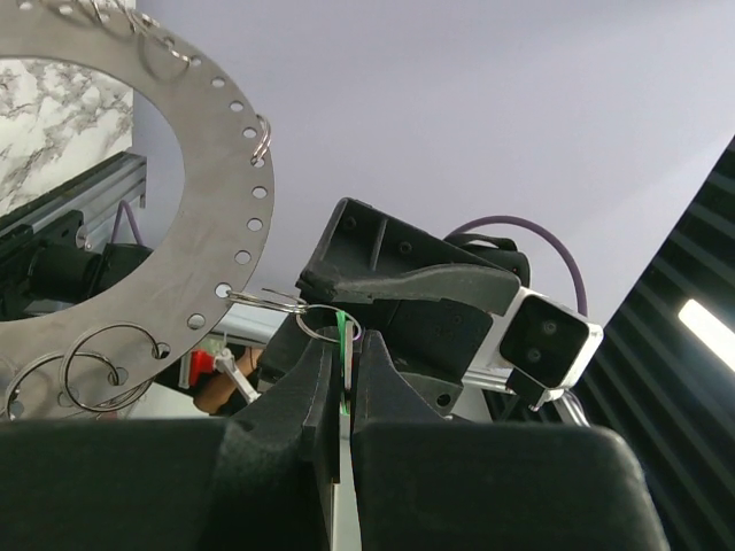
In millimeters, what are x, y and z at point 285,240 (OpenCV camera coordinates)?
(-158, -75, 831)

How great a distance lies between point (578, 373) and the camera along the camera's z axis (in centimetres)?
25.1

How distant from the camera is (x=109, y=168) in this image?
639 millimetres

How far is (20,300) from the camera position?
1.559 ft

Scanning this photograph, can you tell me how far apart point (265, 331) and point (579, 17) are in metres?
0.641

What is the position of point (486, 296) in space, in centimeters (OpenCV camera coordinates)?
(5.7, 0.8, 22.5)

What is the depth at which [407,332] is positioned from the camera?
244mm

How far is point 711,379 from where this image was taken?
2.020 m

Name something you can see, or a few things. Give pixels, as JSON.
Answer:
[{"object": "keyring", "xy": [264, 139]}]

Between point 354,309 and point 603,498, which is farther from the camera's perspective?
point 354,309

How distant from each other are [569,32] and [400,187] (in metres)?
0.346

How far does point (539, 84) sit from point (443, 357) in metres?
0.625

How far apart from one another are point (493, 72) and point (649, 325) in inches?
88.83

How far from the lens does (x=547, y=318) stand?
0.249 meters

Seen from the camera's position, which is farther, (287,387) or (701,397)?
(701,397)

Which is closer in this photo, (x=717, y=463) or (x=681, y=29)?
(x=681, y=29)

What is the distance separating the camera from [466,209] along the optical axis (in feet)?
2.657

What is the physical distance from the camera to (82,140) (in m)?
0.548
